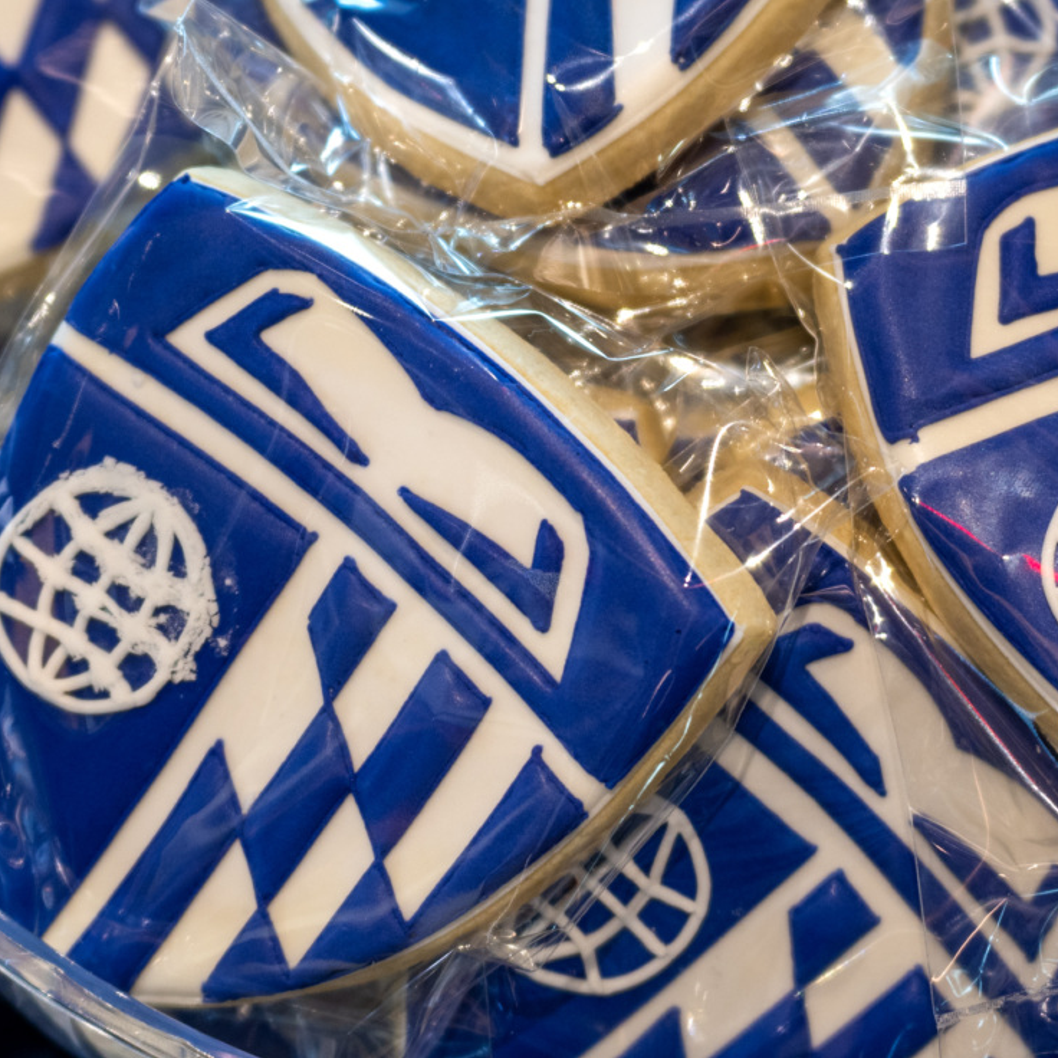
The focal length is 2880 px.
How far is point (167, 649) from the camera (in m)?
0.305
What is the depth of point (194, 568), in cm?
30.6
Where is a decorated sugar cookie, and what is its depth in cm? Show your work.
Pixel: (311, 611)
Endpoints: (184, 1002), (420, 278)
Size in pixels = √((420 − 184)² + (1002 − 278)²) = 761 px
True size ≈ 8.1 cm
Depth = focal length × true size / size in pixels = 2880 × 8.1 / 761 = 30.7 cm
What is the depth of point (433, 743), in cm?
30.0
